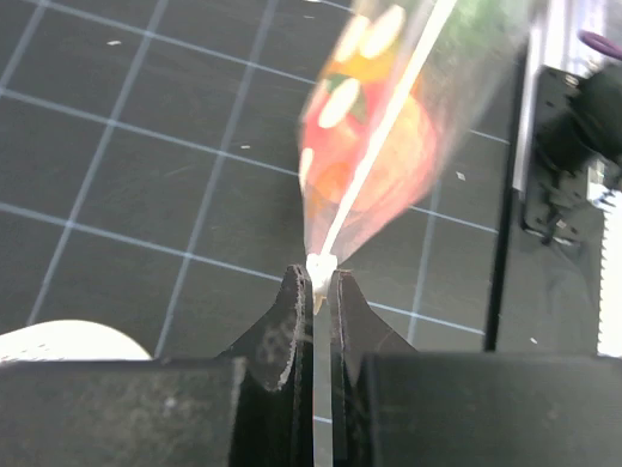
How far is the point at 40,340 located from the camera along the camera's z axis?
0.323 meters

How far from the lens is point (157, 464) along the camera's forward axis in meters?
0.030

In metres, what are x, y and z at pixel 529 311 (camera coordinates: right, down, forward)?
(0.215, 0.077, 0.454)

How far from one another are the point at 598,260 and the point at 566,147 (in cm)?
12.4

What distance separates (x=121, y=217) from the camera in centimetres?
43.4

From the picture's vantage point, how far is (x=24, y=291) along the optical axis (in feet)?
1.345

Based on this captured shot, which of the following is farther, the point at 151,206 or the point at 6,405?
the point at 151,206

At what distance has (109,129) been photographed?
0.452 m

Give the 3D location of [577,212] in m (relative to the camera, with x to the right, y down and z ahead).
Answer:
(0.280, -0.022, 0.478)

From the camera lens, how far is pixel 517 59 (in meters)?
0.530

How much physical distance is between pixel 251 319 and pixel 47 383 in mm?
399

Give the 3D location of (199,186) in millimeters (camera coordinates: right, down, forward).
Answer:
(-105, -45, 449)

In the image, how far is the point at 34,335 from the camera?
322mm

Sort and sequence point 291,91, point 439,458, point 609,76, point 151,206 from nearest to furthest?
point 439,458 < point 609,76 < point 151,206 < point 291,91

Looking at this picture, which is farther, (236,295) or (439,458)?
(236,295)

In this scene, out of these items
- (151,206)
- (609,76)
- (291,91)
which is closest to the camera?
(609,76)

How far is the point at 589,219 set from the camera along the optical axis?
0.482m

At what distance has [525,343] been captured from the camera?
44.6 centimetres

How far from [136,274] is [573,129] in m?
0.429

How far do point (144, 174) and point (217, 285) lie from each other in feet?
0.414

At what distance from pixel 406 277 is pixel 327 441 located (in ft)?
0.537

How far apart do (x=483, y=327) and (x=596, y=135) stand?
0.202m

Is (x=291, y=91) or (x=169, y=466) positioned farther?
(x=291, y=91)
